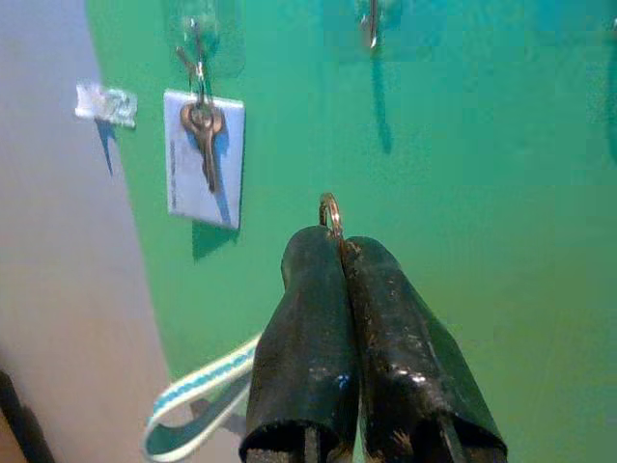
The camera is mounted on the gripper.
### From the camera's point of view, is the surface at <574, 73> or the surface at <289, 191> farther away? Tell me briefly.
The surface at <289, 191>.

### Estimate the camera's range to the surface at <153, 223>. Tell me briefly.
It's roughly 295 millimeters from the lens.

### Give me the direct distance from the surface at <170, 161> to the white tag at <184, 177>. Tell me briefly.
approx 14 millimeters

